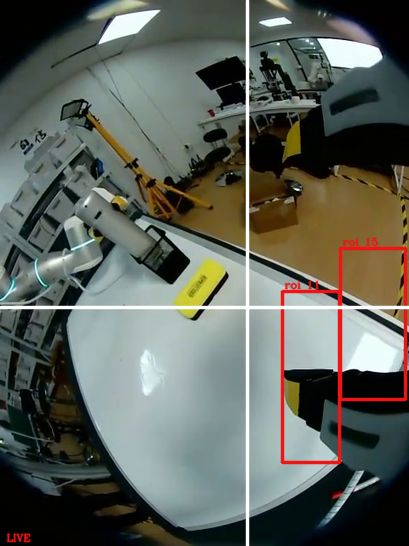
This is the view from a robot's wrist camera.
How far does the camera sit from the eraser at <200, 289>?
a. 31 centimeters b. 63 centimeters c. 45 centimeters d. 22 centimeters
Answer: a.
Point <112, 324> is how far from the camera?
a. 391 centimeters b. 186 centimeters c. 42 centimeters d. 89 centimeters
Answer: c.
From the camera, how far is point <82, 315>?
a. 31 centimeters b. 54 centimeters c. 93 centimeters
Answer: b.
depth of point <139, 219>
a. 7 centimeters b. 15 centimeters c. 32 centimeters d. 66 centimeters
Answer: d.
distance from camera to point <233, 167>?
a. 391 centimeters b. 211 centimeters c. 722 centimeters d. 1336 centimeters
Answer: b.
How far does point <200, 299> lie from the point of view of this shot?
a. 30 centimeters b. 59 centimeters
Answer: a.
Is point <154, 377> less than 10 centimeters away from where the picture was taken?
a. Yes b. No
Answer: b.
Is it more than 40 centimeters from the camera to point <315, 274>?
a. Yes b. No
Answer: a.
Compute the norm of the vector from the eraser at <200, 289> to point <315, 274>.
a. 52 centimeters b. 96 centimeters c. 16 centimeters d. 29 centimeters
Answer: b.
